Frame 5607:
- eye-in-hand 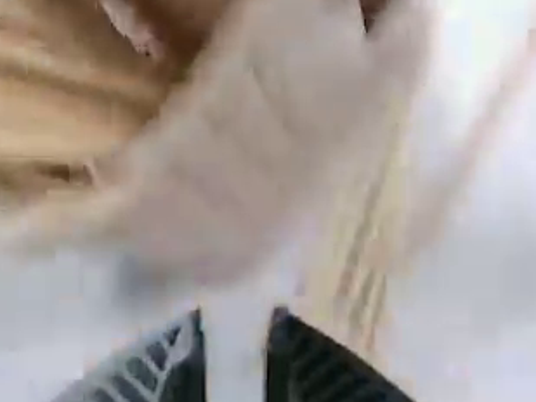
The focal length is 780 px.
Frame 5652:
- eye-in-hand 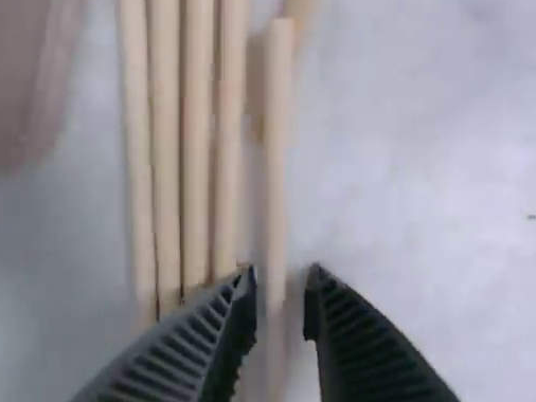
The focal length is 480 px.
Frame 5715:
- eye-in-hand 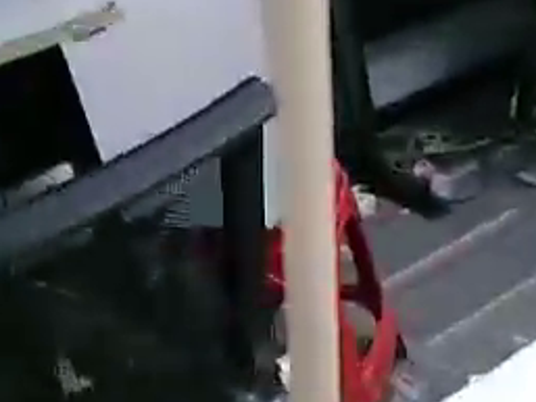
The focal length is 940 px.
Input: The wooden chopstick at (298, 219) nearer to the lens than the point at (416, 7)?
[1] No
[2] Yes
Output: [2]
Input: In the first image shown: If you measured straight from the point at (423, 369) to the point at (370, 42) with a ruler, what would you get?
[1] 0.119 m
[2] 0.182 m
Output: [1]
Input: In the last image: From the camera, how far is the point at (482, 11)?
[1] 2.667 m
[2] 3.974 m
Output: [1]
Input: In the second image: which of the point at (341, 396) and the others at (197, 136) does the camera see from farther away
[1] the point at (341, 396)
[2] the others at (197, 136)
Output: [2]
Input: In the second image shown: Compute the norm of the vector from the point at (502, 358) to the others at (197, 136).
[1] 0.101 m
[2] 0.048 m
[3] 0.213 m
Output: [1]
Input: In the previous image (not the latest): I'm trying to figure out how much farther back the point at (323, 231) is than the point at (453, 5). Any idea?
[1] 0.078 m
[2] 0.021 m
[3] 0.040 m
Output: [2]
